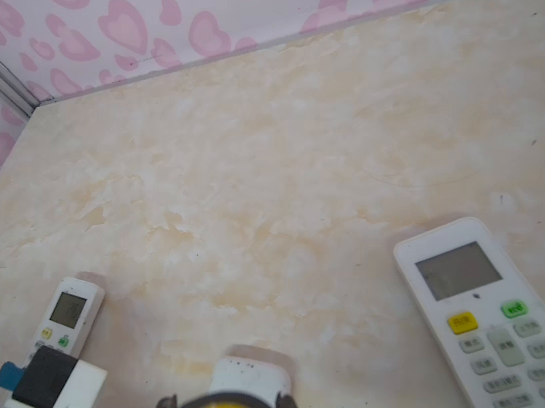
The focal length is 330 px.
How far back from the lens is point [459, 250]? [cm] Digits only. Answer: 22.5
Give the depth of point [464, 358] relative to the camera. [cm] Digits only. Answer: 19.4
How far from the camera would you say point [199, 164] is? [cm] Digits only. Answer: 35.6
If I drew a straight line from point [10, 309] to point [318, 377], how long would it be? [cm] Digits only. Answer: 34.2
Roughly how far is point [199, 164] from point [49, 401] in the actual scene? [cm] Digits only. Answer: 24.3
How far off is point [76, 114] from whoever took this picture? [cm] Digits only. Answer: 49.9
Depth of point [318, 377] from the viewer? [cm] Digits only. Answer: 22.0
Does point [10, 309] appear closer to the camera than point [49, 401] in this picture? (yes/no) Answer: No.
